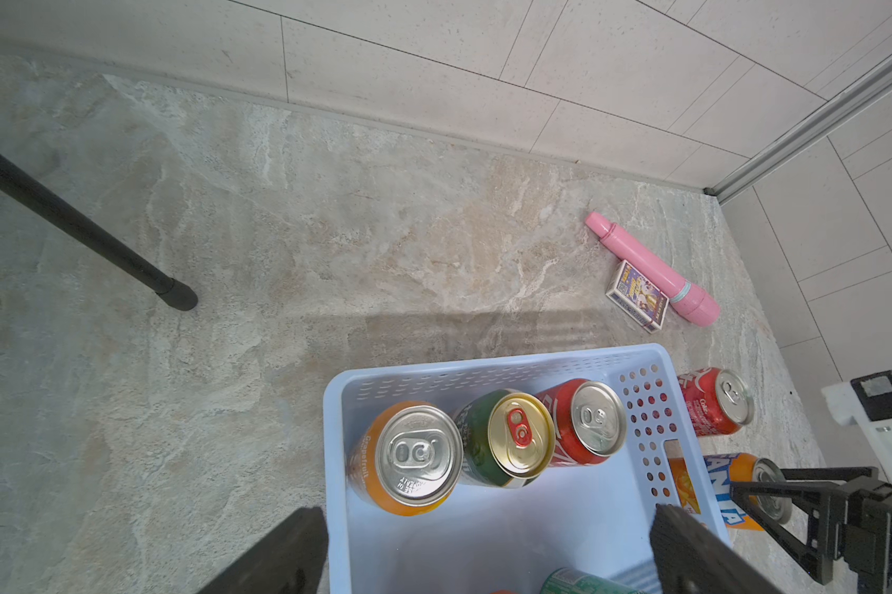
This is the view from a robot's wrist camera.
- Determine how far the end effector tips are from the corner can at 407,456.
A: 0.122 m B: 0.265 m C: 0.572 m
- A: 0.122 m
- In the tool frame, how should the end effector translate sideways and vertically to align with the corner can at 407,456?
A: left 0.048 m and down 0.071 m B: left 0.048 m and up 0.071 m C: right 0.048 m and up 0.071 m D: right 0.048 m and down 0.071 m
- A: left 0.048 m and down 0.071 m
